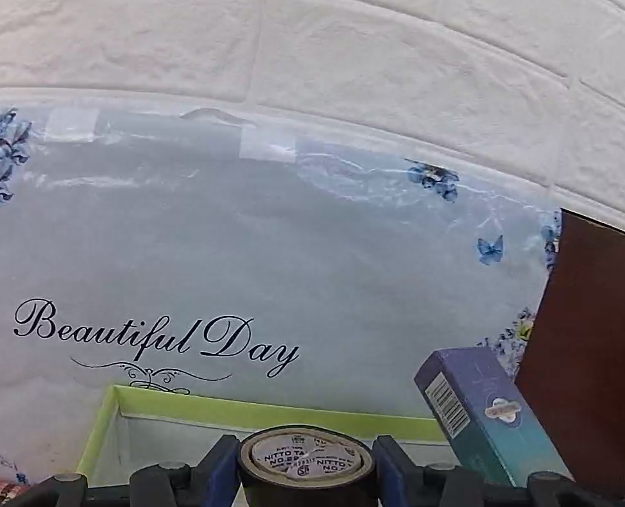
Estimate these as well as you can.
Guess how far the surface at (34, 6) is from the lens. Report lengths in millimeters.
219 mm
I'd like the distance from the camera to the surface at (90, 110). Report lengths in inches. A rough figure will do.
9 in
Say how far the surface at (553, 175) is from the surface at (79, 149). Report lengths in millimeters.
286 mm
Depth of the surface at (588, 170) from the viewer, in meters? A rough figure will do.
0.29 m
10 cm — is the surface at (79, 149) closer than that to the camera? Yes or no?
no
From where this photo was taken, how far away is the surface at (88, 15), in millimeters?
227 mm
